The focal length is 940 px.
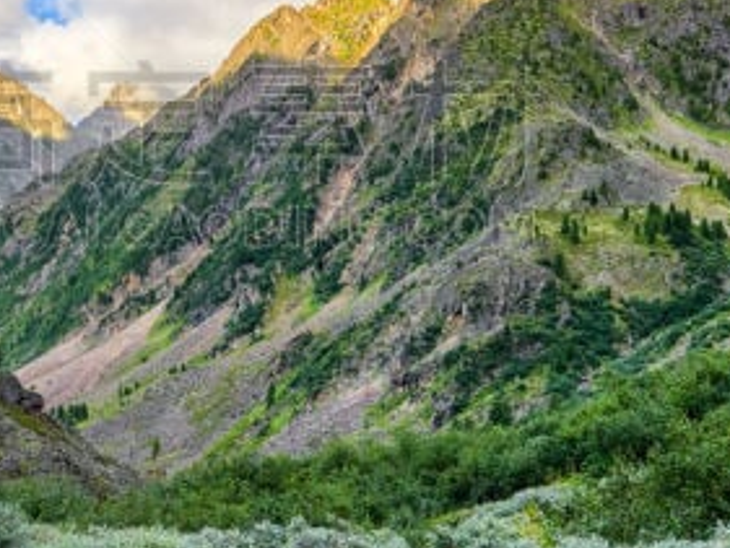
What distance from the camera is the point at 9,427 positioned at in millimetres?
77101

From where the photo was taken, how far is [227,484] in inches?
2971

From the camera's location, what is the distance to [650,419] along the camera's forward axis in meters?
70.0

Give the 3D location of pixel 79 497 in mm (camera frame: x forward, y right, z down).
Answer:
(53082, -16353, 12410)

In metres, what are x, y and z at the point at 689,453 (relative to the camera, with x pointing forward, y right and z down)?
(33.17, 10.07, 5.52)

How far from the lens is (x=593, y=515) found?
32.7m

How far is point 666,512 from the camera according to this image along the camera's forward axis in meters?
30.4

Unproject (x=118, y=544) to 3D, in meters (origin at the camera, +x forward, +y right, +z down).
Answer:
(16.71, -4.42, 4.66)

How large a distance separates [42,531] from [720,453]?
21246mm

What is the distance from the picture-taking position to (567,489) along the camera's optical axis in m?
48.9

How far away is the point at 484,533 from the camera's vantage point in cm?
1711

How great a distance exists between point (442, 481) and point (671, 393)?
18865mm

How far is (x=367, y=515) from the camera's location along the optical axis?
71225mm

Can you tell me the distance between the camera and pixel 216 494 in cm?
6866
